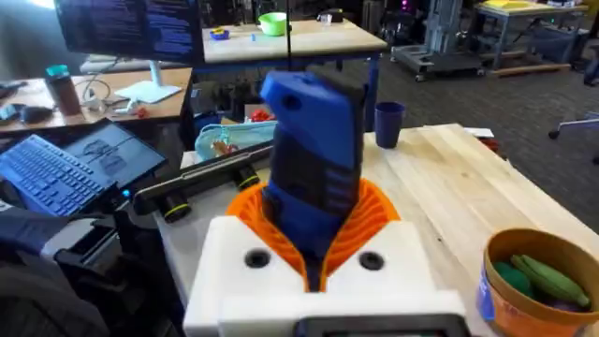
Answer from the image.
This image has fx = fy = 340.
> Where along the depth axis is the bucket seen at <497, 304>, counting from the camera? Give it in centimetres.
Seen from the camera, the bucket seen at <497, 304> lies at a depth of 43.4 cm.
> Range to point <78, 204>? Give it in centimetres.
From the viewpoint of this photo, point <78, 204> is 70.3 cm away.
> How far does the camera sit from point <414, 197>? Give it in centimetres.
The camera sees point <414, 197> at a depth of 73.3 cm.
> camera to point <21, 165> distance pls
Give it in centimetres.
In camera coordinates, point <21, 165> has a depth of 82.6 cm.
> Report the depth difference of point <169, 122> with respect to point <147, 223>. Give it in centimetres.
Relative to the camera, point <169, 122> is deeper than point <147, 223> by 105.2 cm.
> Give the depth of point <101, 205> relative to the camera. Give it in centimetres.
Measured from the camera, point <101, 205> is 72.9 cm away.
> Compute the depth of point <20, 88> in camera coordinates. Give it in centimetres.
From the lens, point <20, 88> is about 158.0 cm away.
